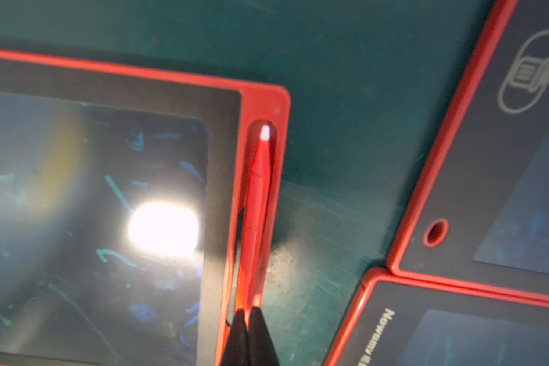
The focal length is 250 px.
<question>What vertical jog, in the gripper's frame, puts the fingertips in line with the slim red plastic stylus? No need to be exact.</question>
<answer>To line the gripper up with the slim red plastic stylus in its own frame, it must move 44 mm up.</answer>
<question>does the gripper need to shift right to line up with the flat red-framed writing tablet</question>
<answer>no</answer>
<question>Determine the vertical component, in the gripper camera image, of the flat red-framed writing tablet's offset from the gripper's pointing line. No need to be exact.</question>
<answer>In the end effector's frame, the flat red-framed writing tablet's up/down displacement from the approach line is 37 mm up.</answer>
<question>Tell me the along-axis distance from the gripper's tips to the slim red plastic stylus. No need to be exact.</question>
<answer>Moving straight along its axis, the tool tip reaches the level of the slim red plastic stylus after 11 mm.</answer>
